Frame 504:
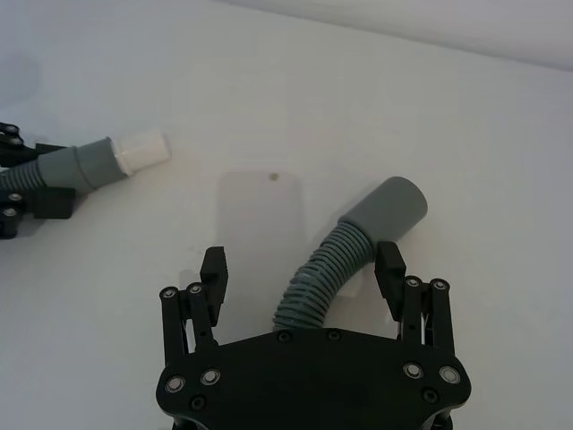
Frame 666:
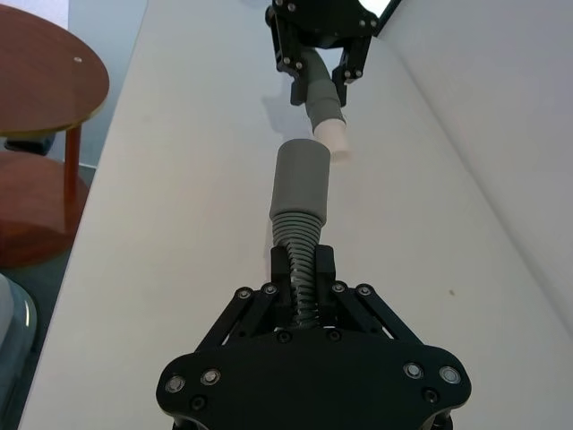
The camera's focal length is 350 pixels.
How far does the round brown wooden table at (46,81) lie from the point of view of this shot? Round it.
I'd estimate 71 centimetres.
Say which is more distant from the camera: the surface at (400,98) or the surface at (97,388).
The surface at (400,98) lies farther out.
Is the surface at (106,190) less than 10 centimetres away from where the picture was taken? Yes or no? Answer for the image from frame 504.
no
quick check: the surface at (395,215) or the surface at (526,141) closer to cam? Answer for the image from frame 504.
The surface at (395,215) is nearer the lens.
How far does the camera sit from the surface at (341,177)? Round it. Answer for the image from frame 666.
Estimated at 40 centimetres.
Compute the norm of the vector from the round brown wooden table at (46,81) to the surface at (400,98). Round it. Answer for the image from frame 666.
About 70 centimetres.
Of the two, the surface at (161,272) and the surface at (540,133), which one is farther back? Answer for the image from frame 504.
The surface at (540,133) is the farther one.
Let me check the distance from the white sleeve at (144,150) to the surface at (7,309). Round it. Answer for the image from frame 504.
Estimated: 10 centimetres.
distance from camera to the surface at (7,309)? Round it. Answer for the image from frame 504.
The surface at (7,309) sits about 17 centimetres away.
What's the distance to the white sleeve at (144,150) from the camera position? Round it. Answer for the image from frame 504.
Estimated at 20 centimetres.
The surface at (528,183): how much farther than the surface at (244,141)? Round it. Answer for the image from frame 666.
About 14 centimetres.
